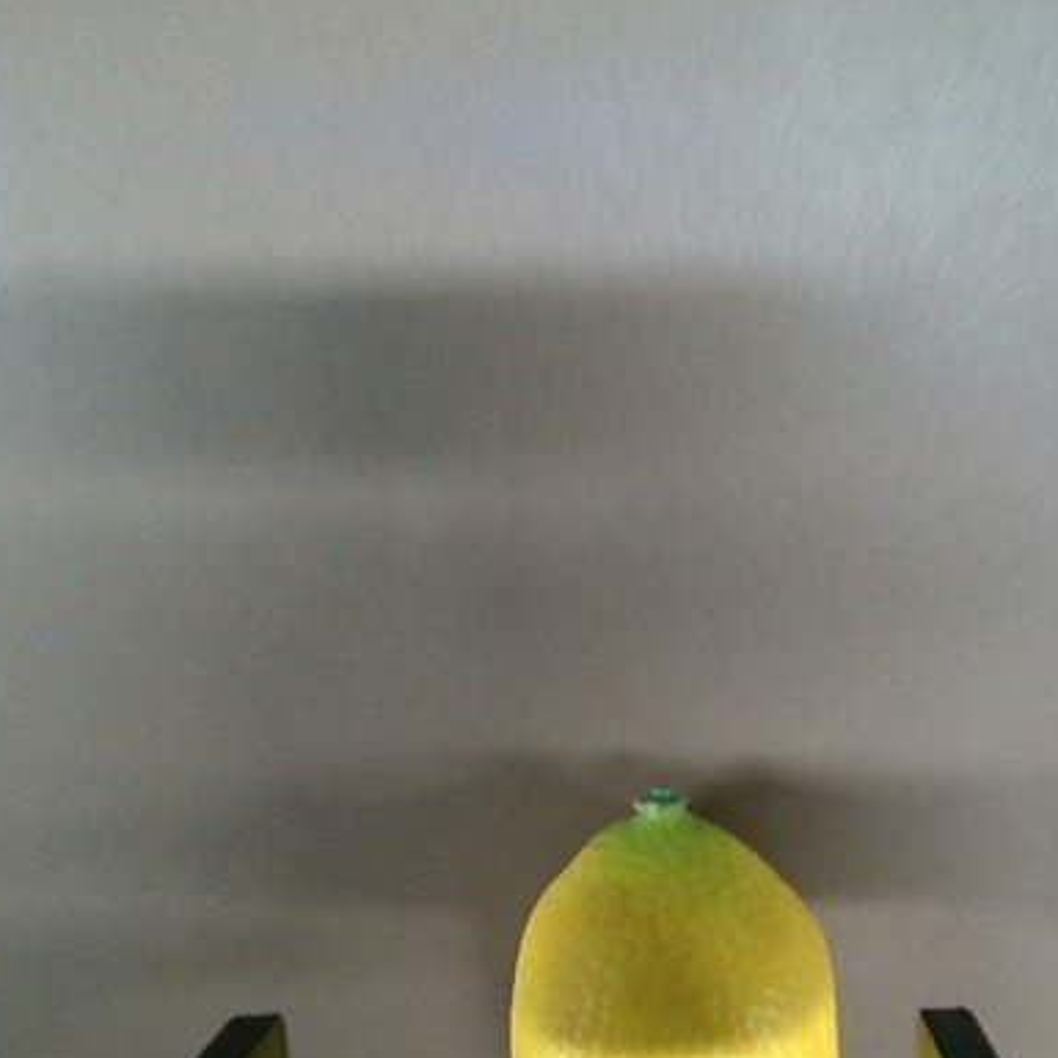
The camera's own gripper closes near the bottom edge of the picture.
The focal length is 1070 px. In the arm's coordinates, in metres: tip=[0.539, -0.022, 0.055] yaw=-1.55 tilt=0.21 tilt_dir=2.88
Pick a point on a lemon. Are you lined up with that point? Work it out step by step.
Lemon: pixel (670, 1048)
Going straight down, the gripper lands at: (611, 987)
Gap right in the picture: about 0.009 m
Gap up in the picture: about -0.007 m
Picture right, in the arm's axes = (cos(yaw), sin(yaw)) = (cos(-1.55), sin(-1.55)) = (0.021, -1.000)
Picture up, in the arm's axes = (-sin(yaw), cos(yaw)) = (1.000, 0.021)
Move = gap right * picture right + gap up * picture up = 0.009 * (0.021, -1.000) + (-0.007) * (1.000, 0.021) = (-0.007, -0.009) m
Goal = tip + move = (0.539, -0.022) + (-0.007, -0.009) = (0.532, -0.031) m
Length of the move = sqrt((-0.007)^2 + (-0.009)^2) = 0.011 m
Lined up (within 0.02 m)? 0.011 < 0.02, so yes
